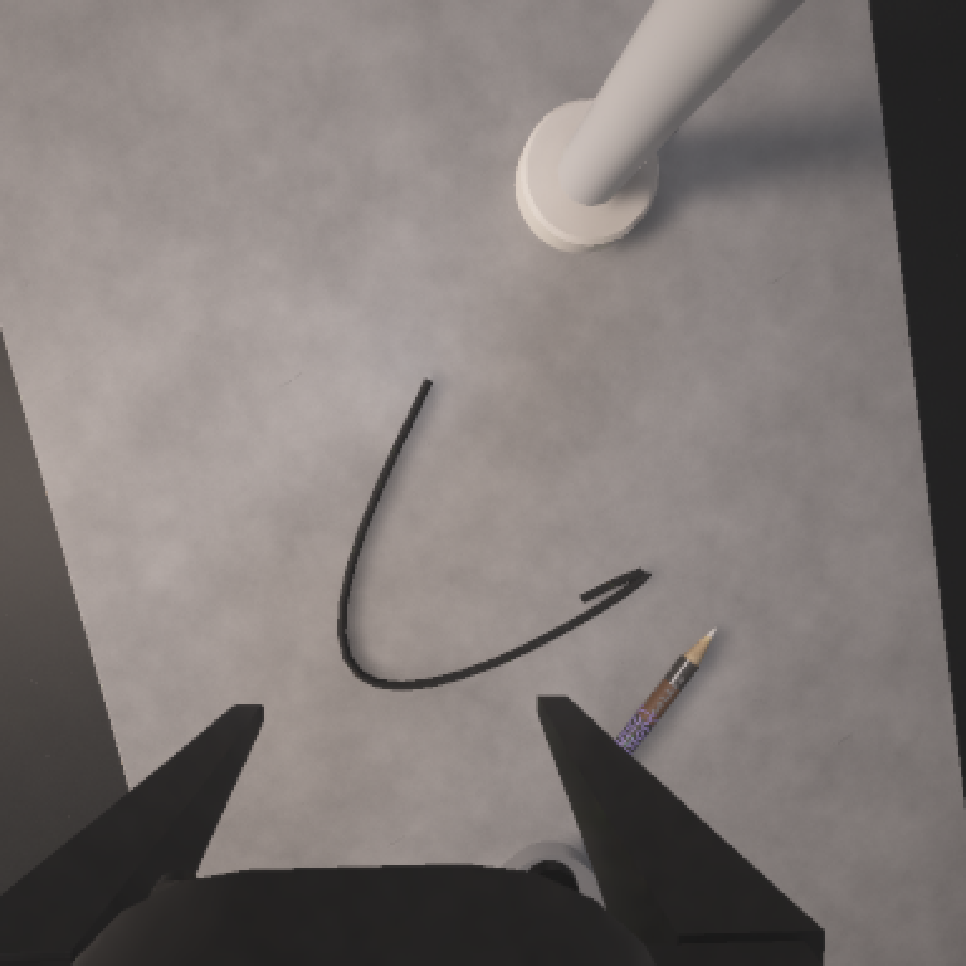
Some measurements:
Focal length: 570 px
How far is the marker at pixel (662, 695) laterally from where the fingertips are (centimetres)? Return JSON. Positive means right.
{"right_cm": 17.8}
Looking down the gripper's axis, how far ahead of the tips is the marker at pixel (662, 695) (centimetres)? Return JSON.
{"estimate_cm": 26.6}
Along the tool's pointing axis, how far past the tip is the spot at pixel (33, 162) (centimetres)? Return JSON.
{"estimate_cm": 25.8}
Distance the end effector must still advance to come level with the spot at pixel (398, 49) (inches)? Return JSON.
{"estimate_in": 10.6}
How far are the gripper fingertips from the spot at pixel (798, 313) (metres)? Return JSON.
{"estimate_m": 0.415}
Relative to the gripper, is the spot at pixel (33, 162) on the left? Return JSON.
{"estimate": true}
